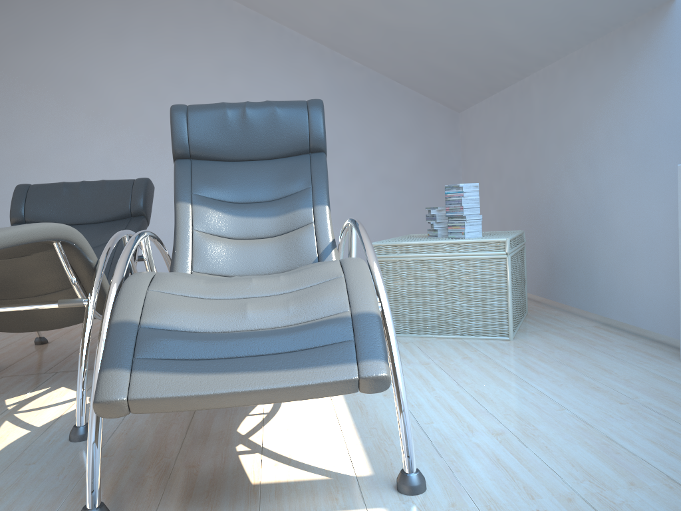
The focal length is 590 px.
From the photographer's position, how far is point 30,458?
180cm

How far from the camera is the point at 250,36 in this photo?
5077 millimetres

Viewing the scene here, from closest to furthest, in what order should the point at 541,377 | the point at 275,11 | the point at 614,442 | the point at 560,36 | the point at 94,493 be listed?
the point at 94,493 → the point at 614,442 → the point at 541,377 → the point at 560,36 → the point at 275,11

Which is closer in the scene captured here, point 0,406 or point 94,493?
point 94,493

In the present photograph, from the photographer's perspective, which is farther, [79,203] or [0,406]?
[79,203]

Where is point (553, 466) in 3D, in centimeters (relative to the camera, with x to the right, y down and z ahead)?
(56, 55, 154)

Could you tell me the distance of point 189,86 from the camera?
5.05m

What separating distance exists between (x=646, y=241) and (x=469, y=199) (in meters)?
0.87

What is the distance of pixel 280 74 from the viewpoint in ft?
16.8

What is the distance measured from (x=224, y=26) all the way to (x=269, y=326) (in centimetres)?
424

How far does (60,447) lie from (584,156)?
9.49ft

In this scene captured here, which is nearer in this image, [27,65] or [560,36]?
[560,36]

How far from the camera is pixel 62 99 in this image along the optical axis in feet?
16.2

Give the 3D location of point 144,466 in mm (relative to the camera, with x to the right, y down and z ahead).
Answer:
(-564, 606, 1698)

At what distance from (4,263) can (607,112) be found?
2.84m

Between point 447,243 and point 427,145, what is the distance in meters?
2.48

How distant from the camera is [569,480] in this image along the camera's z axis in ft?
4.79

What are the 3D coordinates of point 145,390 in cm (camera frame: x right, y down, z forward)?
(-40, 28, 122)

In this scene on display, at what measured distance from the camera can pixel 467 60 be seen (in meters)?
4.09

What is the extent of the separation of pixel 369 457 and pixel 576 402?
798 mm

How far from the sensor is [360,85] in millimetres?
5215

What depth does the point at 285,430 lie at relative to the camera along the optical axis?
6.27 ft

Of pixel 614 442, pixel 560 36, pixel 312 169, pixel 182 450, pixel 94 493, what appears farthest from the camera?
pixel 560 36
